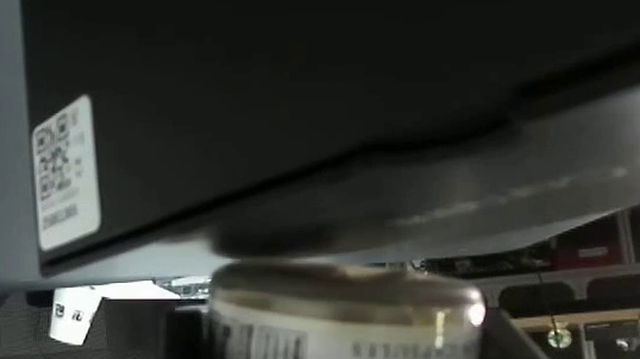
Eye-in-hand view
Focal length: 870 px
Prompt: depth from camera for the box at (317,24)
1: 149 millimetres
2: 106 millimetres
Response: 2

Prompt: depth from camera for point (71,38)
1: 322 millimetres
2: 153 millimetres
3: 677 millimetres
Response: 2

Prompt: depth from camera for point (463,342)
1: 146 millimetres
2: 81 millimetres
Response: 1

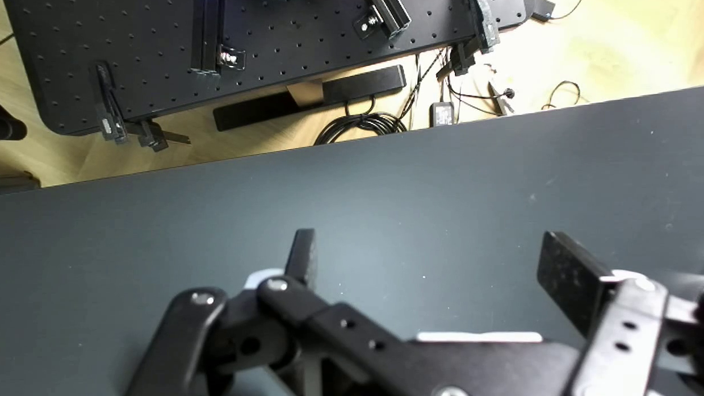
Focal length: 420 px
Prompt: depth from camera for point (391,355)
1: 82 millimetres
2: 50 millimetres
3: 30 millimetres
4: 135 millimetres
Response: 1

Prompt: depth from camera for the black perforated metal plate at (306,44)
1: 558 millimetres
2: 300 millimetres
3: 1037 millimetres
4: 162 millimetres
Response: 1

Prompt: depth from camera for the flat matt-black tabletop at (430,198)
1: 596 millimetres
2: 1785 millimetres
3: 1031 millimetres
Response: 1

